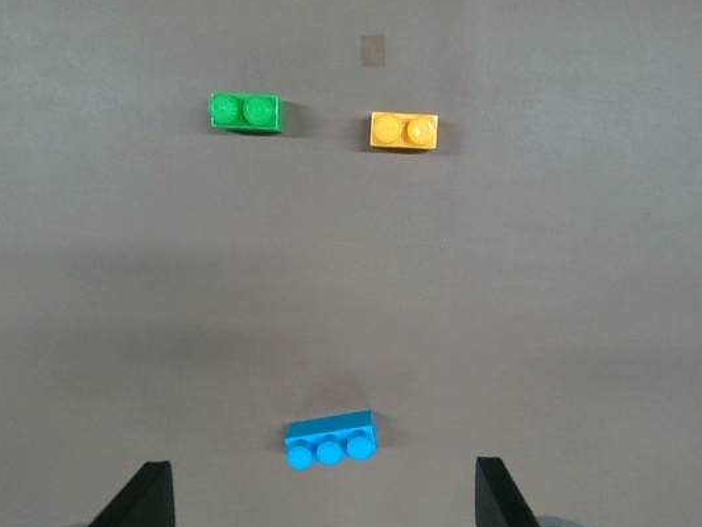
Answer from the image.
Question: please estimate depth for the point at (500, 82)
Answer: Around 50.6cm.

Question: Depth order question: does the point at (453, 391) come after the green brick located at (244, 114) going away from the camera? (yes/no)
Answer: yes

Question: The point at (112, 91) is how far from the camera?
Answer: Approximately 51.6cm.

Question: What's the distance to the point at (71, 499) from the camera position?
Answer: Estimated at 59.8cm.

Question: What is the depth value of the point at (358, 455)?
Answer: Close to 52.4cm.

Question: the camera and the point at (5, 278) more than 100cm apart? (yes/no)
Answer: no

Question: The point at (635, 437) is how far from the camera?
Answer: Roughly 56.8cm from the viewpoint.

